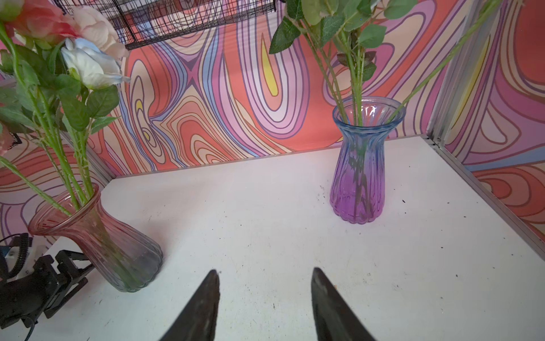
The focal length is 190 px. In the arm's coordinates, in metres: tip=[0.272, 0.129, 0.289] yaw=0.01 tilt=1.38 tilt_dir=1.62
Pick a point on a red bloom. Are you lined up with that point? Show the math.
Red bloom: at (40, 22)
Going straight down, the gripper lands: below the picture
Error right in the picture ≈ -0.254 m
Error up in the picture ≈ 0.266 m
Picture right, in the arm's axes = (cos(yaw), sin(yaw)) = (cos(0.01), sin(0.01)) = (1.000, 0.010)
Picture up, in the arm's axes = (-sin(yaw), cos(yaw)) = (-0.010, 1.000)
Move = error right × picture right + error up × picture up = -0.254 × (1.000, 0.010) + 0.266 × (-0.010, 1.000) = (-0.257, 0.263) m
Goal = tip + move = (0.272, 0.129) + (-0.257, 0.263) = (0.015, 0.392) m
Distance to move = √((-0.257)² + 0.263²) = 0.368 m
Lined up (within 0.02 m)? 0.368 ≥ 0.02, so no
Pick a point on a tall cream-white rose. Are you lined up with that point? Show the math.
Tall cream-white rose: at (95, 29)
Going straight down, the gripper lands: below the picture
Error right in the picture ≈ -0.221 m
Error up in the picture ≈ 0.308 m
Picture right, in the arm's axes = (cos(yaw), sin(yaw)) = (cos(0.01), sin(0.01)) = (1.000, 0.010)
Picture up, in the arm's axes = (-sin(yaw), cos(yaw)) = (-0.010, 1.000)
Move = error right × picture right + error up × picture up = -0.221 × (1.000, 0.010) + 0.308 × (-0.010, 1.000) = (-0.224, 0.306) m
Goal = tip + move = (0.272, 0.129) + (-0.224, 0.306) = (0.048, 0.435) m
Distance to move = √((-0.224)² + 0.306²) = 0.379 m
Lined up (within 0.02 m)? 0.379 ≥ 0.02, so no
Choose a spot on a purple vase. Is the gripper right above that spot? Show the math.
Purple vase: at (356, 197)
Going straight down, the gripper lands: below the picture
Error right in the picture ≈ 0.145 m
Error up in the picture ≈ 0.216 m
Picture right, in the arm's axes = (cos(yaw), sin(yaw)) = (cos(0.01), sin(0.01)) = (1.000, 0.010)
Picture up, in the arm's axes = (-sin(yaw), cos(yaw)) = (-0.010, 1.000)
Move = error right × picture right + error up × picture up = 0.145 × (1.000, 0.010) + 0.216 × (-0.010, 1.000) = (0.143, 0.217) m
Goal = tip + move = (0.272, 0.129) + (0.143, 0.217) = (0.415, 0.346) m
Distance to move = √(0.143² + 0.217²) = 0.260 m
Lined up (within 0.02 m)? 0.260 ≥ 0.02, so no
